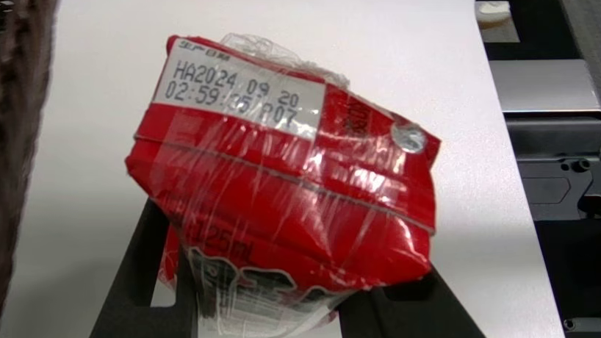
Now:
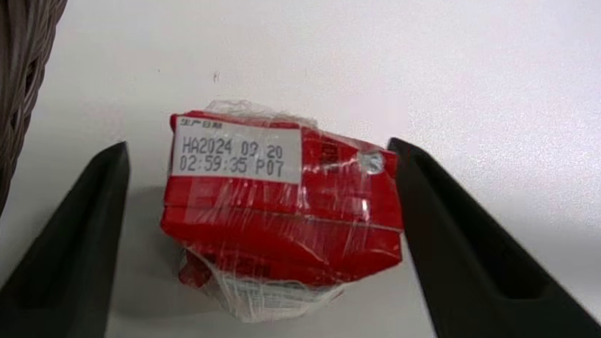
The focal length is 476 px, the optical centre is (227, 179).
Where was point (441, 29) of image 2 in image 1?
hidden
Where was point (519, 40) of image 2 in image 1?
[386, 95]
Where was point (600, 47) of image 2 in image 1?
[447, 95]
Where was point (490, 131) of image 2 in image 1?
hidden
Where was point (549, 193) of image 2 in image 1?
hidden
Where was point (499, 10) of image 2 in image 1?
[370, 74]
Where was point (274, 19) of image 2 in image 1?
hidden
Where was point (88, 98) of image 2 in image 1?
[64, 165]
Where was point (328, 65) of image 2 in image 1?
hidden
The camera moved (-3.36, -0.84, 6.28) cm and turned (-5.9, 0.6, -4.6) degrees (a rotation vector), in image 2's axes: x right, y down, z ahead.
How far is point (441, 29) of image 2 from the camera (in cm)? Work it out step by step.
Match in image 1: hidden, so can't triangulate
Estimated depth ≈ 20.5 cm
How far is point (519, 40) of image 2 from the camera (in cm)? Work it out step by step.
Match in image 1: (386, 95)
Lens distortion: small
Corrected for the turn = (386, 95) rotated by (5.9, -0.6, 4.6) degrees = (392, 57)
Disparity in x = 392 - 519 = -127 px
Pixels from centre = 392 - 227 = 165 px
Depth = (focal length × move right - pixels from centre × move ahead) / disparity = (476 × (-3.36) - 165 × 6.28) / (-127) = (-1599.36 - 1036.2) / (-127) = -2635.56 / (-127) = 20.8 cm
